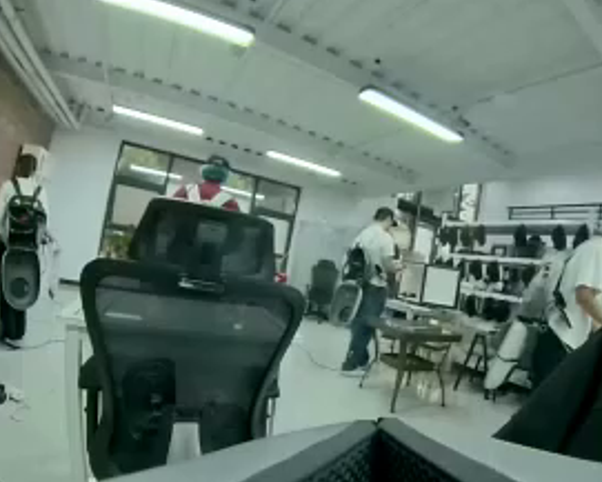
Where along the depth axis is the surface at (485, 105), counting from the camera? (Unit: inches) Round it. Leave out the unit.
118
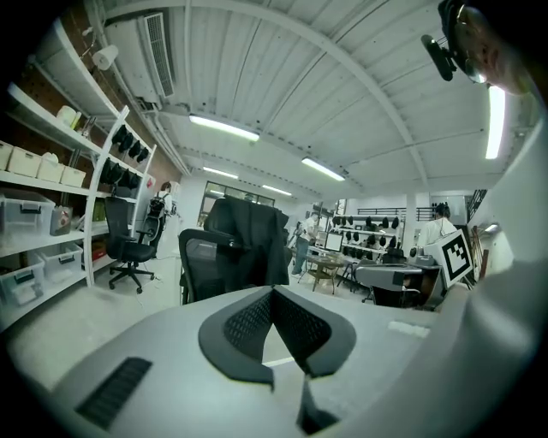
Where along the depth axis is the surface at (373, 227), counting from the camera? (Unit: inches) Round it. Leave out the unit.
112
